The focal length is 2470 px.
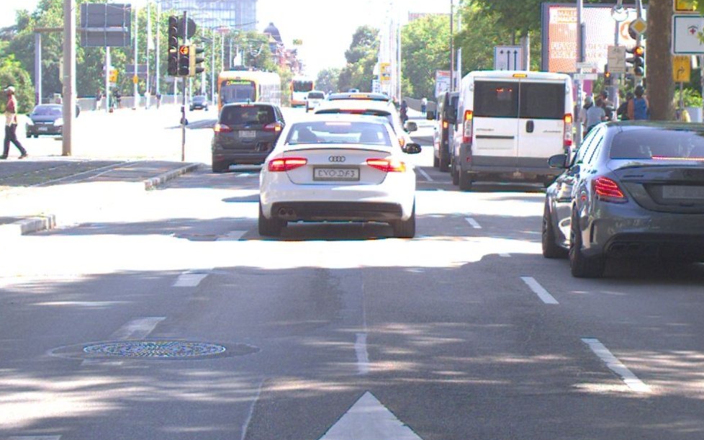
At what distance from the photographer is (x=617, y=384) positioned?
1345 cm

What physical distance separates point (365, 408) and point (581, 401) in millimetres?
1225

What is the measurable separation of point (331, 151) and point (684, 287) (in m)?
7.36

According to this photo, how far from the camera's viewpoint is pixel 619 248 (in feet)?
70.9

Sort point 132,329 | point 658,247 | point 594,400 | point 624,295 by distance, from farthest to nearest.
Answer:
point 658,247
point 624,295
point 132,329
point 594,400

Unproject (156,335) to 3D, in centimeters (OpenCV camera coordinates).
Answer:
(-124, 73, 1571)

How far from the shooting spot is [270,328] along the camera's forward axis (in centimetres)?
1648

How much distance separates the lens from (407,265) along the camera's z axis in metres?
22.9

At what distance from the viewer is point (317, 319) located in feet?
56.2

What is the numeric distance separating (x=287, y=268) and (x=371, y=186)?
191 inches

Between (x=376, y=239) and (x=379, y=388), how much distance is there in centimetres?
1401

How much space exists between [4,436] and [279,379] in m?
2.33

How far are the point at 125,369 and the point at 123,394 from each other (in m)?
0.90

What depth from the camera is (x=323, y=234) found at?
27.6 m

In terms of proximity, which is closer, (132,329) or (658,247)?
(132,329)

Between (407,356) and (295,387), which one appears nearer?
(295,387)

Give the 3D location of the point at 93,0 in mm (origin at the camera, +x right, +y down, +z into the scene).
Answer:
(-7389, -6221, 70281)

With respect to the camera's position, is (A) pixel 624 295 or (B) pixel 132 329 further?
(A) pixel 624 295

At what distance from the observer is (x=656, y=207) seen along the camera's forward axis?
70.1 ft

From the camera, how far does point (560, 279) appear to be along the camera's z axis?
70.6ft

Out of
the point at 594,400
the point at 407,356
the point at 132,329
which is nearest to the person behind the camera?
the point at 594,400

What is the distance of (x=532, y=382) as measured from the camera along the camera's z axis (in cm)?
1346

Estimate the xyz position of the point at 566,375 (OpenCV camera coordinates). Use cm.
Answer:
(121, 87, 1392)
